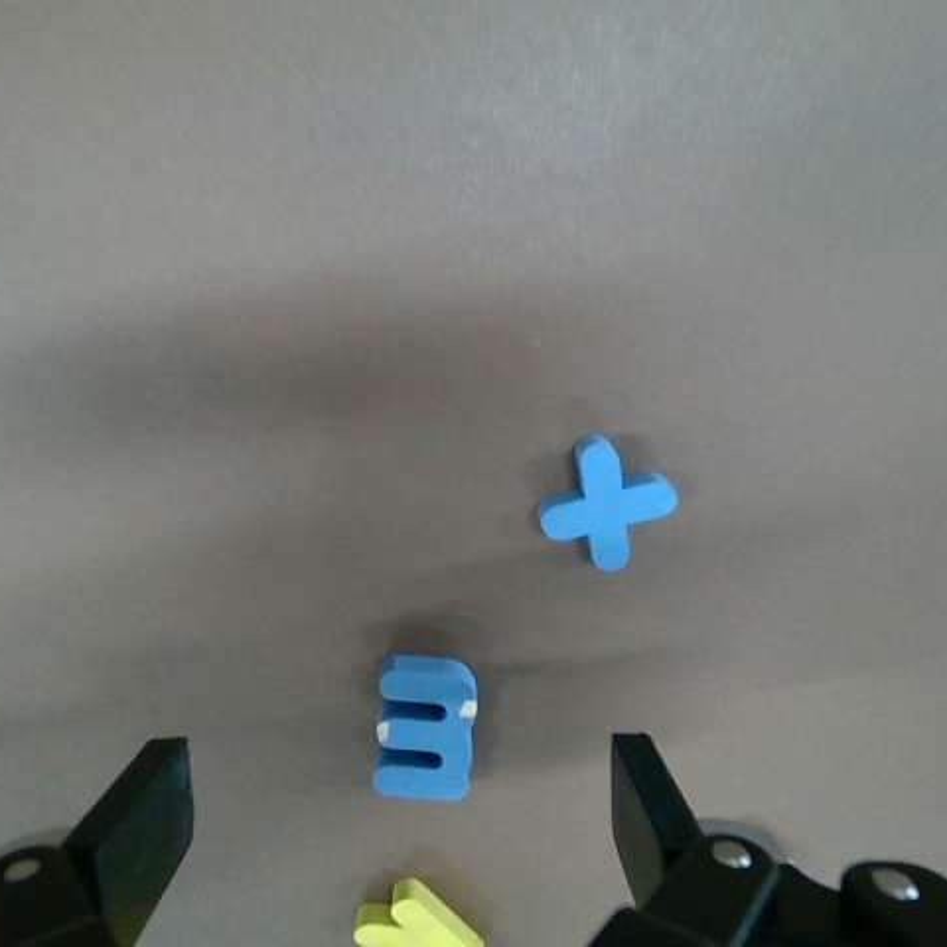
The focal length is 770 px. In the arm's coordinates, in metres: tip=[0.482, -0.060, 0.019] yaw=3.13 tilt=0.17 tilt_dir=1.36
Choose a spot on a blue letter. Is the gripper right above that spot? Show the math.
Blue letter: pixel (429, 730)
Where the gripper would land: (406, 705)
Offset right in the picture ~ 0.005 m
Offset up in the picture ~ -0.007 m
Picture right, in the arm's axes = (cos(yaw), sin(yaw)) = (cos(3.13), sin(3.13)) = (-1.000, 0.012)
Picture up, in the arm's axes = (-sin(yaw), cos(yaw)) = (-0.012, -1.000)
Move = offset right * picture right + offset up * picture up = 0.005 * (-1.000, 0.012) + (-0.007) * (-0.012, -1.000) = (-0.005, 0.007) m
Goal = tip + move = (0.482, -0.060) + (-0.005, 0.007) = (0.477, -0.053) m
Length of the move = sqrt((-0.005)**2 + 0.007**2) = 0.009 m
Lined up (within 0.02 m)? 0.009 < 0.02, so yes
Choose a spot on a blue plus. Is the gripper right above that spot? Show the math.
Blue plus: pixel (604, 502)
Where the gripper would land: (406, 705)
Offset right in the picture ~ 0.044 m
Offset up in the picture ~ 0.052 m
Picture right, in the arm's axes = (cos(yaw), sin(yaw)) = (cos(3.13), sin(3.13)) = (-1.000, 0.012)
Picture up, in the arm's axes = (-sin(yaw), cos(yaw)) = (-0.012, -1.000)
Move = offset right * picture right + offset up * picture up = 0.044 * (-1.000, 0.012) + 0.052 * (-0.012, -1.000) = (-0.045, -0.051) m
Goal = tip + move = (0.482, -0.060) + (-0.045, -0.051) = (0.437, -0.111) m
Length of the move = sqrt((-0.045)**2 + (-0.051)**2) = 0.068 m
Lined up (within 0.02 m)? 0.068 >= 0.02, so no
